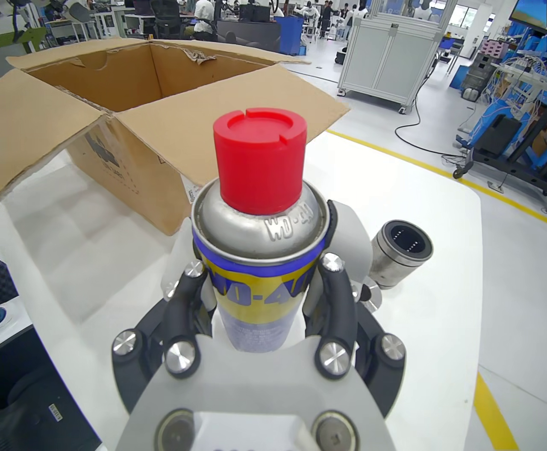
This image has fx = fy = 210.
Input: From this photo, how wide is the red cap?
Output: 3.0 centimeters
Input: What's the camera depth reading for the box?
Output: 18.2 centimeters
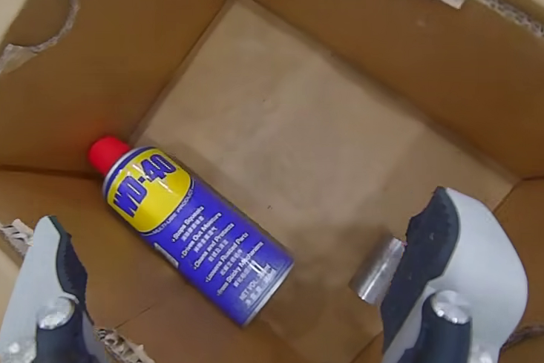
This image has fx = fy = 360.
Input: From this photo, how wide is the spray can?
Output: 6.2 centimeters
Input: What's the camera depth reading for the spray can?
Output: 25.7 centimeters
